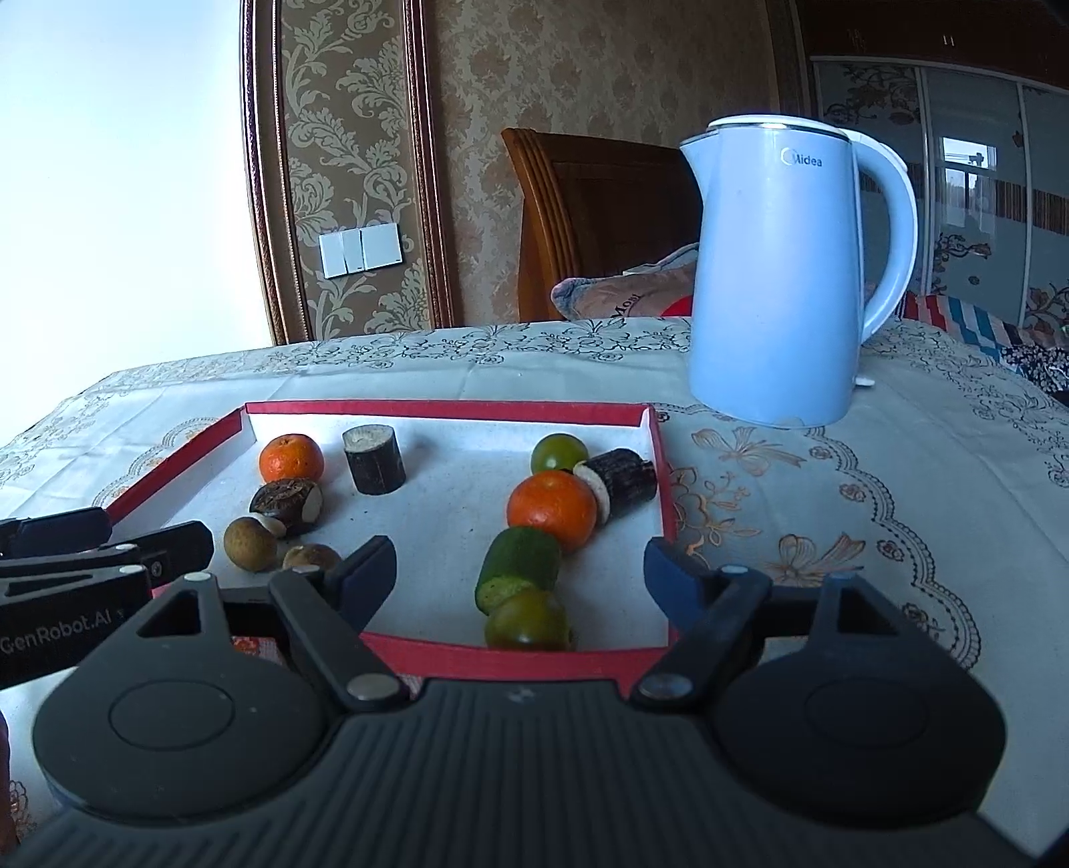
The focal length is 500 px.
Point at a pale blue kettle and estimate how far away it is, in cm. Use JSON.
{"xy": [779, 288], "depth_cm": 31.3}
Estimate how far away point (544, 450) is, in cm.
27.6
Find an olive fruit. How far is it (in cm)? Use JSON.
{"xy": [528, 621], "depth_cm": 16.4}
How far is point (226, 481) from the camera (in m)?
0.32
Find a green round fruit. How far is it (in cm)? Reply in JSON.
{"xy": [558, 455], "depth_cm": 27.1}
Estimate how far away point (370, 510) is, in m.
0.28
